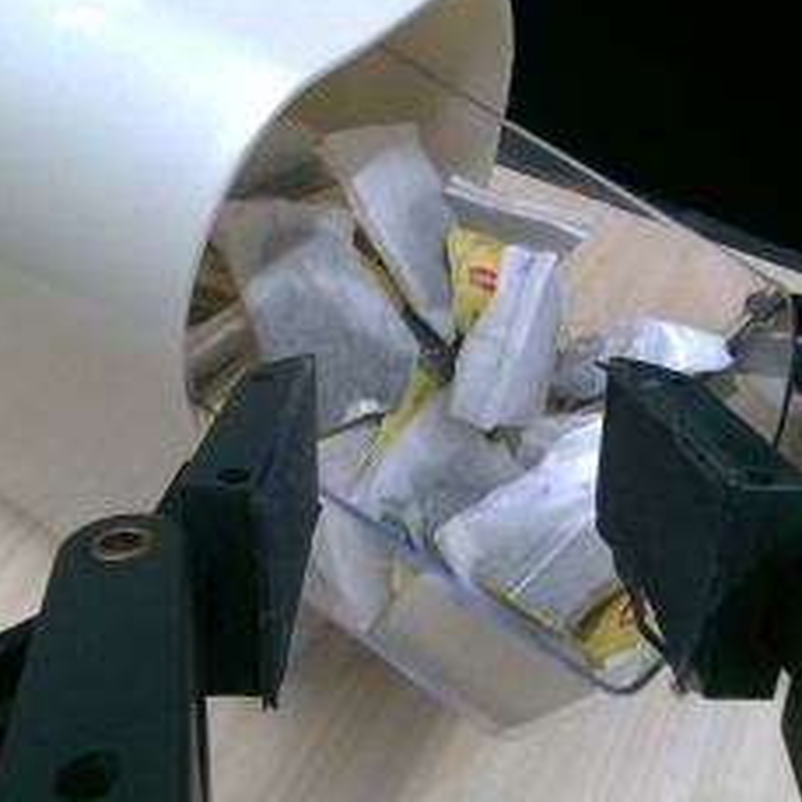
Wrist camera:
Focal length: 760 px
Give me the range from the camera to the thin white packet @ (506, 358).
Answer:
16.9 cm
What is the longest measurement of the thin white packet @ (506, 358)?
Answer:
3.9 cm
